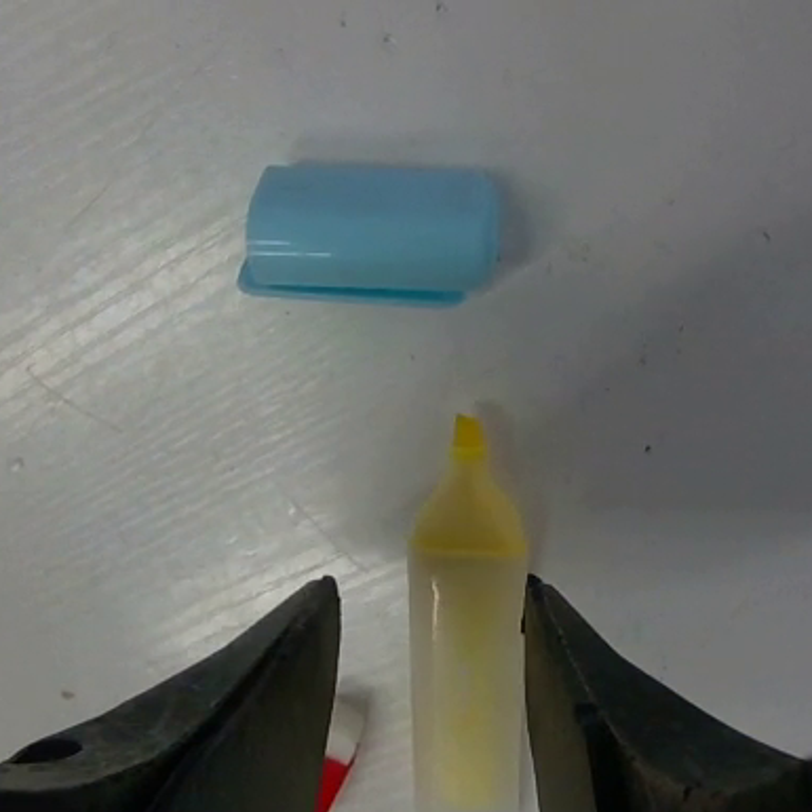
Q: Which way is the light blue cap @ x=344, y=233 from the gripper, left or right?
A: Left
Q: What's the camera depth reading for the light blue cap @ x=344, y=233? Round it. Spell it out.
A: Thirteen centimetres
